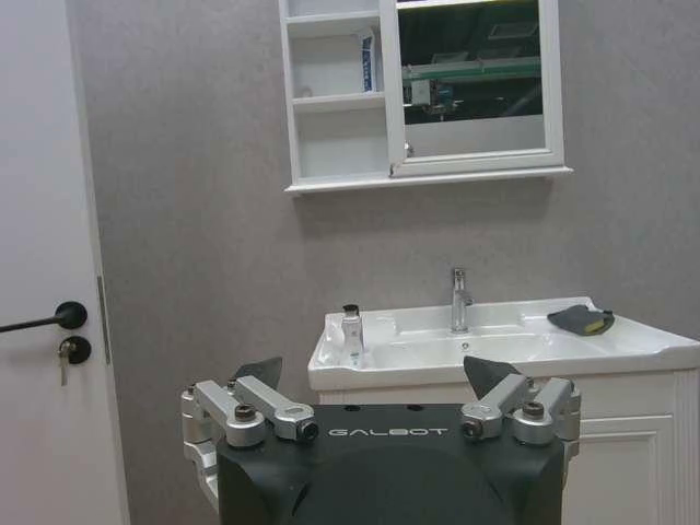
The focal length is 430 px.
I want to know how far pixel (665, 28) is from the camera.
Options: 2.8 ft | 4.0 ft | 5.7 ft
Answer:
4.0 ft
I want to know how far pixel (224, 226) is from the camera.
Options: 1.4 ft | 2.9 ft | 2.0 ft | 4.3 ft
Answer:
4.3 ft
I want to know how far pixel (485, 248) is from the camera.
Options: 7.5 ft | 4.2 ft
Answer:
4.2 ft
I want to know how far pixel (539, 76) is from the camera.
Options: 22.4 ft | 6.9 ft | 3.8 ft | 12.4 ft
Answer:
3.8 ft
